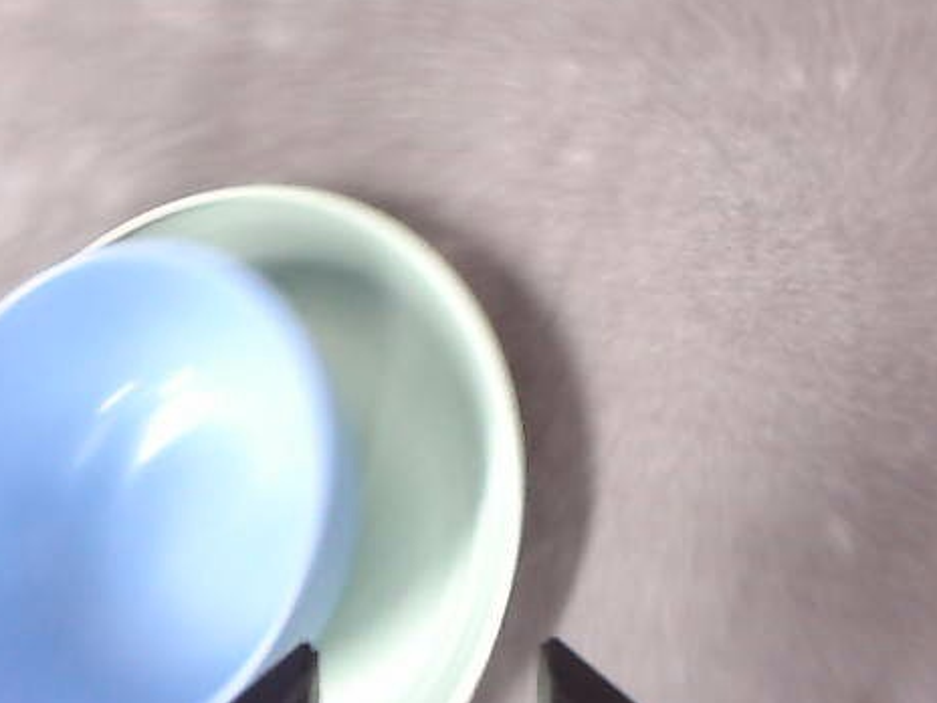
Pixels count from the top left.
From the hand's current position, the bowl near <103, 518> is to the left.
Counting only the direction the gripper points, the bowl near <103, 518> is ahead of the jaw tips by 15.0 centimeters.
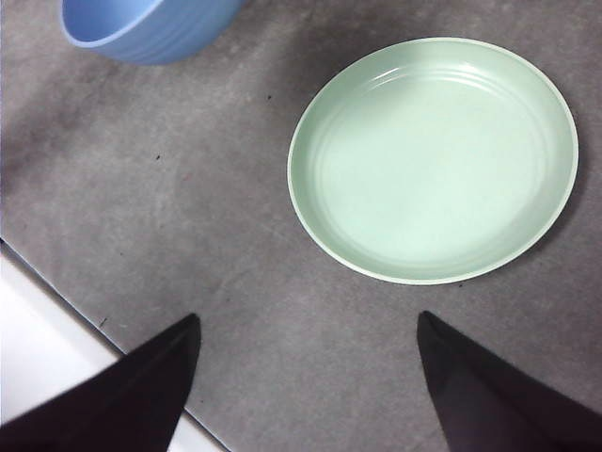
From the hand's current position, the white strip is to the left.
Counting only the direction the gripper points, the plate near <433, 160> is ahead of the jaw tips by 21.8 centimeters.
